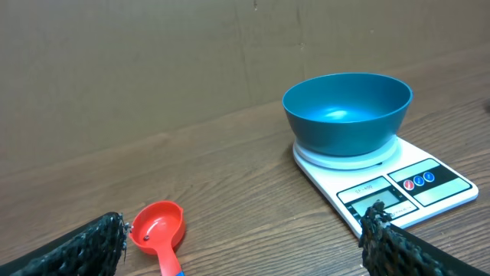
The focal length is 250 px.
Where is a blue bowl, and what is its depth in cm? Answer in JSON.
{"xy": [346, 107], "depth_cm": 41.5}
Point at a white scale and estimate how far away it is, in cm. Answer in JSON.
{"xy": [396, 175], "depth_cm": 30.4}
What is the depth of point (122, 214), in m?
0.373
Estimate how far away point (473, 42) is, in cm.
70.9
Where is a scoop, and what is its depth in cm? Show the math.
Pixel: (158, 223)
Edge pixels: (130, 238), (182, 238)
Apparent span = 182 - 130 = 52 px
True span ~ 6.1 cm
Depth = focal length * true span / apparent span = 250 * 6.1 / 52 = 29.3 cm
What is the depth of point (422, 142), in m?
0.382
